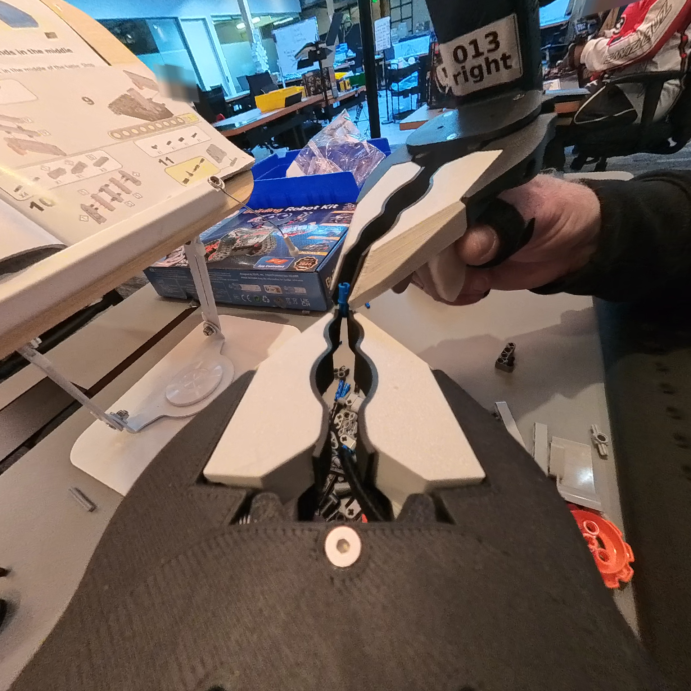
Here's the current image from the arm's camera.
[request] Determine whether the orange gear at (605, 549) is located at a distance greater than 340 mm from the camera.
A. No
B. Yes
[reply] A
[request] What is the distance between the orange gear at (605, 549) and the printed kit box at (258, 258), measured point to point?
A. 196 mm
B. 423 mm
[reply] B
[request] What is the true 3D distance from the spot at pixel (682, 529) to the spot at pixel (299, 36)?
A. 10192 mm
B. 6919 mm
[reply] B
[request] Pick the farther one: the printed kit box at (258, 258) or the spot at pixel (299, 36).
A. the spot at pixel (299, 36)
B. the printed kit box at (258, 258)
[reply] A
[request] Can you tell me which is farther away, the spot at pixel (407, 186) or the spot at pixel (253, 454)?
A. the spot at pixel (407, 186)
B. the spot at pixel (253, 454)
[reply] A
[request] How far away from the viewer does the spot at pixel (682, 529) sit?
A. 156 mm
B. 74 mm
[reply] A
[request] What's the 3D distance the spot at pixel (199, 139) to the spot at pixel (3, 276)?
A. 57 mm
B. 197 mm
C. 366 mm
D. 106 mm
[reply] B
